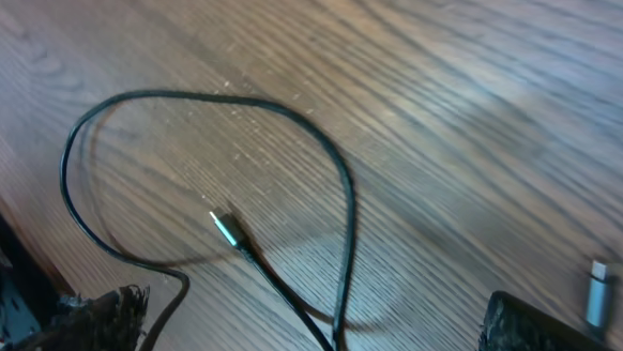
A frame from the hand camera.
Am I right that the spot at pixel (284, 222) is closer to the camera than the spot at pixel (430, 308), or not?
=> No
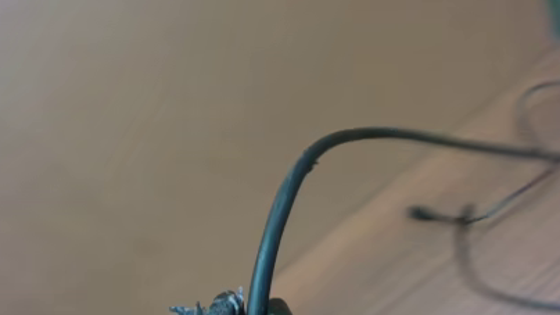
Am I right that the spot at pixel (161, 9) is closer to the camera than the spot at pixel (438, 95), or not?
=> Yes
